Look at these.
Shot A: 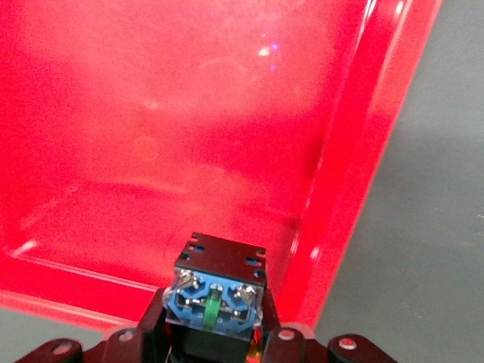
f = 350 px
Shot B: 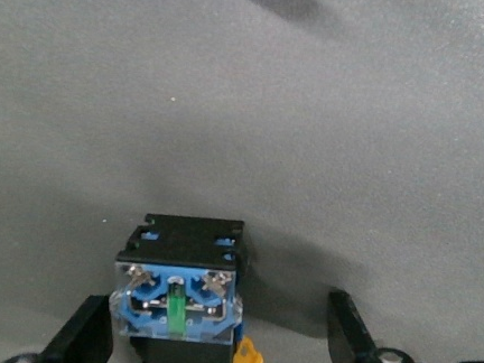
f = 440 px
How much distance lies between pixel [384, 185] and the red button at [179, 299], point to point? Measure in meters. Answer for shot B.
0.069 m

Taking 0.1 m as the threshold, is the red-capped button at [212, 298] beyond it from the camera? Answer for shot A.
yep

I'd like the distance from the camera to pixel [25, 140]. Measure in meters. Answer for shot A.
0.231 m

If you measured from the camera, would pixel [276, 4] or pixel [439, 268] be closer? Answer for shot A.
pixel [276, 4]

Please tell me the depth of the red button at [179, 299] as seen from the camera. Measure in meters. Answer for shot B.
0.120 m

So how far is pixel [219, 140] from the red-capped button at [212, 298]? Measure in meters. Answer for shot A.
0.112 m

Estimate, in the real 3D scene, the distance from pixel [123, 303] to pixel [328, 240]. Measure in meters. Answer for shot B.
0.065 m

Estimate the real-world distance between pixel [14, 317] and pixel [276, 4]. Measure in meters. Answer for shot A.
0.326 m

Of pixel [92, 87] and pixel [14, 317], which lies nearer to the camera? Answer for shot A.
pixel [92, 87]

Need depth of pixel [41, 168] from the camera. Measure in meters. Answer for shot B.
0.141 m

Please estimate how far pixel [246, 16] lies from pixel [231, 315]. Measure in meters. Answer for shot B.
0.082 m

